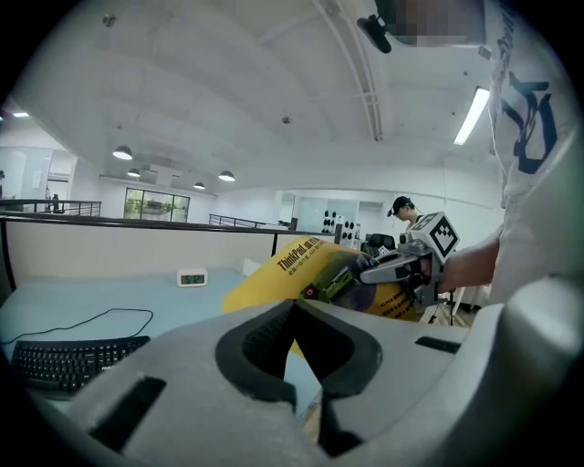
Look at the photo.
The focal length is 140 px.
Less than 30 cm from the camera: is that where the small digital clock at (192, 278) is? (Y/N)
N
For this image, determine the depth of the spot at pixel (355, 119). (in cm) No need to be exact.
242 cm
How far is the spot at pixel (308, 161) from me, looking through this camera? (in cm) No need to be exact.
367 cm
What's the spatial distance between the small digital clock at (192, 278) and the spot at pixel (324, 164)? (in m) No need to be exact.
3.78 m
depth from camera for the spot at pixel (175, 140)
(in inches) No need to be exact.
132 in
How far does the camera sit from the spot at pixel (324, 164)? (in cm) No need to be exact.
342 cm
